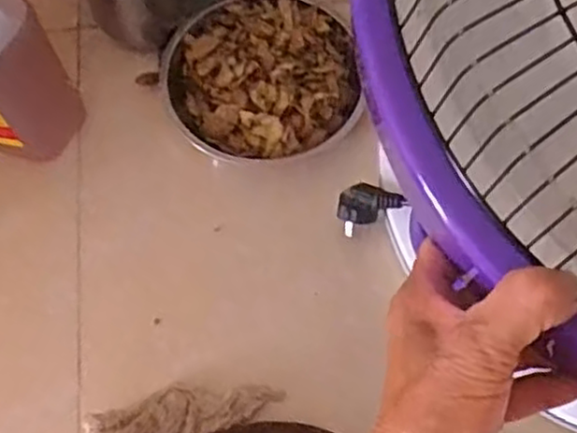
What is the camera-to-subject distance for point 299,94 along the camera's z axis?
25.18 inches

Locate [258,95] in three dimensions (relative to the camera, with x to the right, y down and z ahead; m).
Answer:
(-0.026, -0.106, 0.639)

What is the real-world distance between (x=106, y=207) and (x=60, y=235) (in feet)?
0.150

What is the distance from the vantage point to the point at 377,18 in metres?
0.295

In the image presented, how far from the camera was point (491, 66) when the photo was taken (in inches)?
12.45

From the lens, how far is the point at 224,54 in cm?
65.8

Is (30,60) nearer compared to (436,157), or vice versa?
(436,157)

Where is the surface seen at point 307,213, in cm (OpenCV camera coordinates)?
(1.6, -0.2, 61.9)

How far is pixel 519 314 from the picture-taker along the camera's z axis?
0.808 ft

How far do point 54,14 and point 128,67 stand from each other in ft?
0.370

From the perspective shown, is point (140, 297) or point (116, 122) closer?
point (140, 297)

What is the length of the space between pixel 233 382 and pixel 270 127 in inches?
8.73

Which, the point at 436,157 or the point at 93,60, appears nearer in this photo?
the point at 436,157

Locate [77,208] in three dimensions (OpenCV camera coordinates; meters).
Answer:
(-0.186, -0.007, 0.648)

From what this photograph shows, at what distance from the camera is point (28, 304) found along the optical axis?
2.033ft

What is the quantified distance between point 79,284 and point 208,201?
0.426 ft

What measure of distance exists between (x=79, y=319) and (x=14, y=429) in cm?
9.9

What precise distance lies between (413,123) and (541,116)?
0.213ft

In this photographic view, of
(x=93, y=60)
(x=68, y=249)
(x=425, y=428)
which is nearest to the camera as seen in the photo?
(x=425, y=428)

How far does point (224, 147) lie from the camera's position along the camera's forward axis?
648mm

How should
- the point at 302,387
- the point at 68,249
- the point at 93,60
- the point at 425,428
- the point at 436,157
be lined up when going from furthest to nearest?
the point at 93,60 > the point at 68,249 > the point at 302,387 > the point at 436,157 > the point at 425,428

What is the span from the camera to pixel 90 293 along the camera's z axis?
615 mm

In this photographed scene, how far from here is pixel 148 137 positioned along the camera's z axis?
665mm
